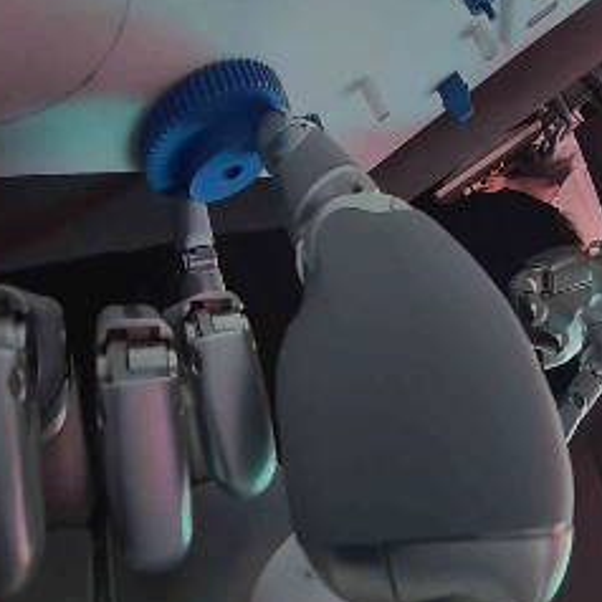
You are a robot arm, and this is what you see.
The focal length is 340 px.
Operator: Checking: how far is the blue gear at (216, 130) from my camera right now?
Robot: 4.4 inches
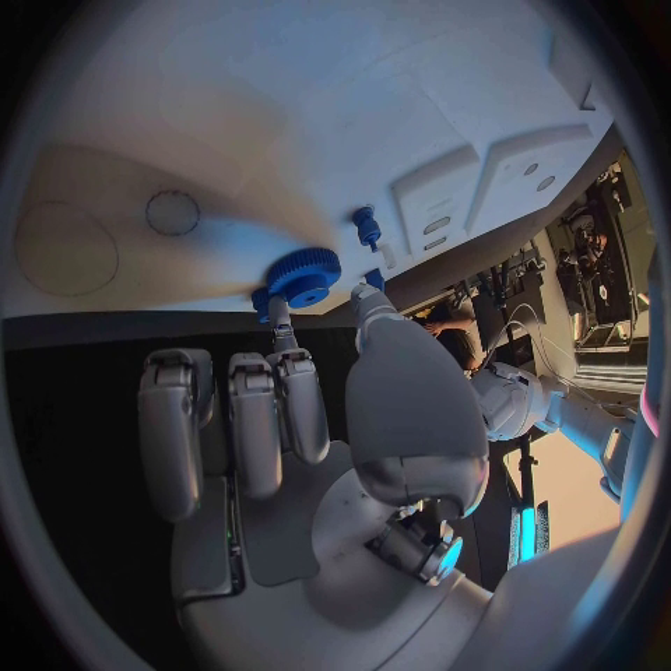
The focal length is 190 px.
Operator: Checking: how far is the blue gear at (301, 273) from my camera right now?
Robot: 5.0 inches
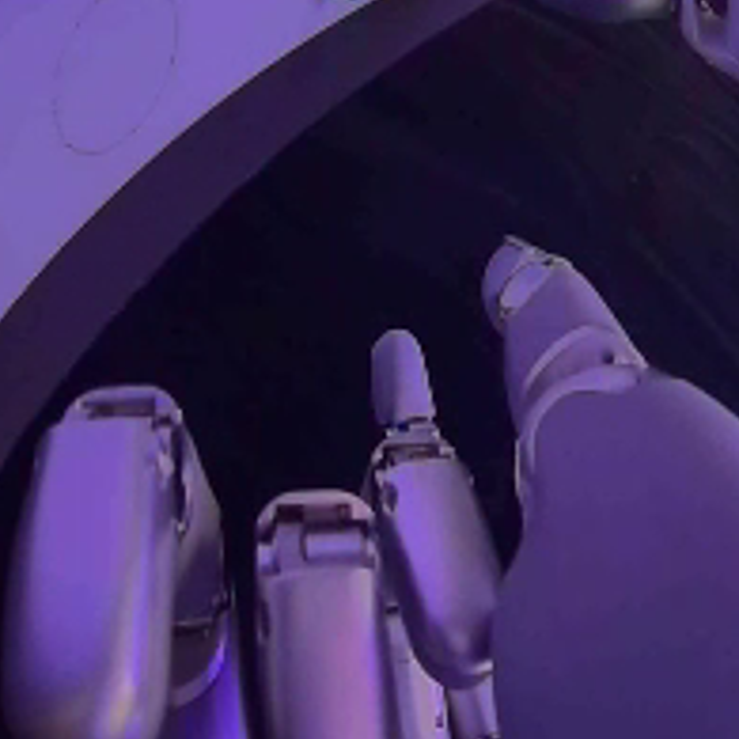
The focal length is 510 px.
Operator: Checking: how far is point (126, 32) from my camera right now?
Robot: 7.5 inches
